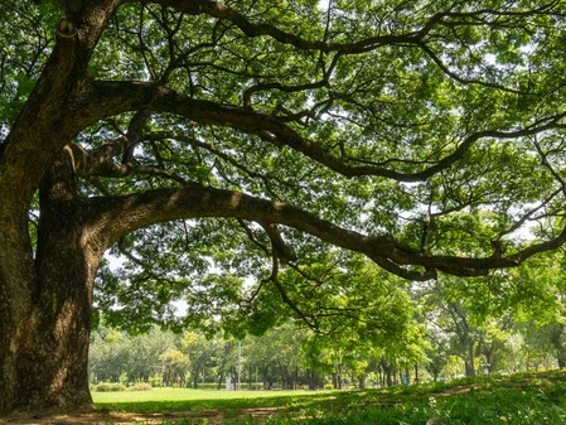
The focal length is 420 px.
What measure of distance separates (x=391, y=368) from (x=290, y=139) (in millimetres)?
46722

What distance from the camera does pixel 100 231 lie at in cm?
631

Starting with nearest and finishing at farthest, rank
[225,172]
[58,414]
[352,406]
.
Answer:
1. [58,414]
2. [352,406]
3. [225,172]

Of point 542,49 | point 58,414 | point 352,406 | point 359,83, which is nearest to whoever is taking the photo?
point 58,414

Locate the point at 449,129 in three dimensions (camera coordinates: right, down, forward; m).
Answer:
(4.03, -2.01, 9.91)

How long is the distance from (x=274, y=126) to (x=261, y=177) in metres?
4.38

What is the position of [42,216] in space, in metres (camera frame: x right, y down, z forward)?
(-3.48, 0.06, 6.24)

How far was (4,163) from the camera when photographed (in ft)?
17.4

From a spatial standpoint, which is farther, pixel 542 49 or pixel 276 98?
pixel 276 98

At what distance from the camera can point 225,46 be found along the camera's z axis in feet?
31.8

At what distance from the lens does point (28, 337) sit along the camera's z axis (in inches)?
208

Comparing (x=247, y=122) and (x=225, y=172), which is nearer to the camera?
(x=247, y=122)

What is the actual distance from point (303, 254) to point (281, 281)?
117cm

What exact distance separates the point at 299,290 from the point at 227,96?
6226 mm

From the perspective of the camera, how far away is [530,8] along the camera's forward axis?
290 inches

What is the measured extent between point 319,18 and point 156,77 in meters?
3.81

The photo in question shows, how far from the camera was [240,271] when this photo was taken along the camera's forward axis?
552 inches

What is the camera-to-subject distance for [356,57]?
9.30 meters

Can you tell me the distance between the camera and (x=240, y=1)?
28.5ft

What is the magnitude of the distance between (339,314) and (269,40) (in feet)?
26.8

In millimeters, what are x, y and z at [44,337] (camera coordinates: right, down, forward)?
(-2931, 1540, 5312)

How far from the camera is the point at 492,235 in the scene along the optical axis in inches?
474

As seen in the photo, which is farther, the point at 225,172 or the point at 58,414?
the point at 225,172
